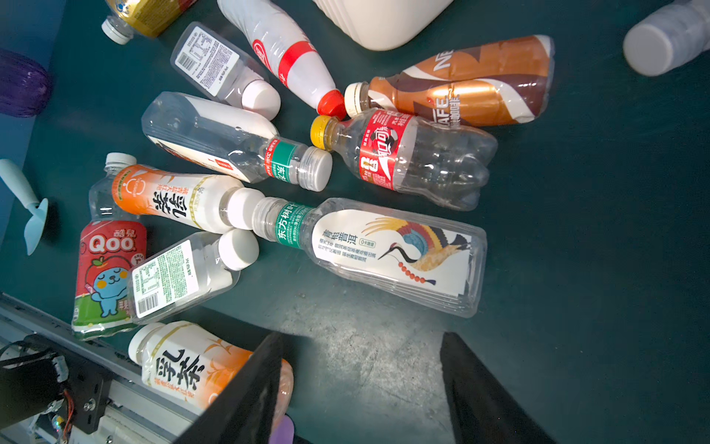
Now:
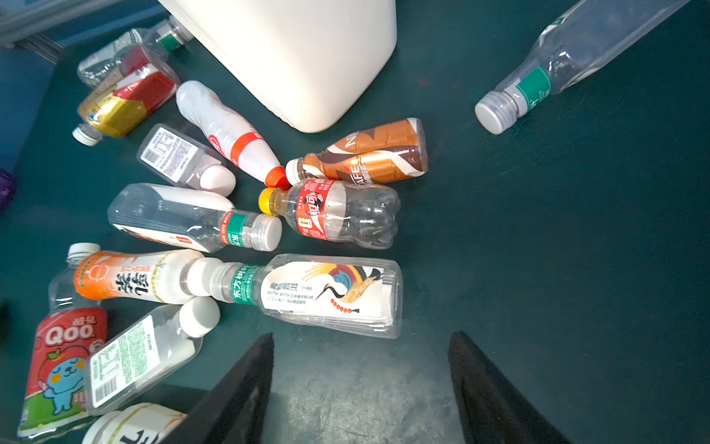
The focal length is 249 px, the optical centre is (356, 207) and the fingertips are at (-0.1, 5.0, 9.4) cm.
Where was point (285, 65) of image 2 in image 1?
out of view
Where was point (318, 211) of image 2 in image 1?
[389, 152]
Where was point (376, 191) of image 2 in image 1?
[469, 135]
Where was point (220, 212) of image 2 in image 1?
[262, 138]
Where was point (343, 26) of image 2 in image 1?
out of view
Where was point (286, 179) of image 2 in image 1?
[344, 107]
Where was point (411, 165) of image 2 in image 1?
[526, 104]
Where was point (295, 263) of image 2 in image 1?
[353, 212]
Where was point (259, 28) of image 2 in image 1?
out of view
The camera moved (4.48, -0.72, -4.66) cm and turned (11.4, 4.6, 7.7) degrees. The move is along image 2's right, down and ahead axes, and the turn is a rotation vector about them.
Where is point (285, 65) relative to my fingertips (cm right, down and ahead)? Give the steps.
Match in image 1: out of view, so can't triangulate
Estimated depth ≈ 22.9 cm
Right of the camera ≈ -6.6 cm
Down from the camera ≈ -12.2 cm
From the fingertips = (right, down, depth) - fingertips = (-6.6, -12.2, 22.9) - (-0.1, 5.0, 9.4) = (-6.5, -17.2, 13.5) cm
If I closed now, would that point be between the fingertips? no
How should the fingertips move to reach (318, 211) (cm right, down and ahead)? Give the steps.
Match in image 1: (389, 152)
Lens distortion: small
Without the rotation = (389, 152) rotated by (-11.4, -4.6, -7.7) degrees = (364, 200)
Disparity in x = 364 - 318 = 46 px
Pixels from centre = 364 - 356 = 8 px
Depth = (focal length · move right - pixels from centre · move ahead) / disparity = (249 · 4.48 - 8 · (-4.66)) / 46 = (1115.52 - (-37.28)) / 46 = 1152.8 / 46 = 25.1 cm
Right of the camera = (x - centre x) · depth / focal length = (318 - 356) · 25.1 / 249 = -3.8 cm
Down from the camera = (y - centre y) · depth / focal length = (211 - 207) · 25.1 / 249 = 0.4 cm
From the fingertips = (right, down, depth) - fingertips = (-3.8, 0.4, 25.1) - (-0.1, 5.0, 9.4) = (-3.7, -4.6, 15.7) cm
If I closed now, would that point be between the fingertips? no
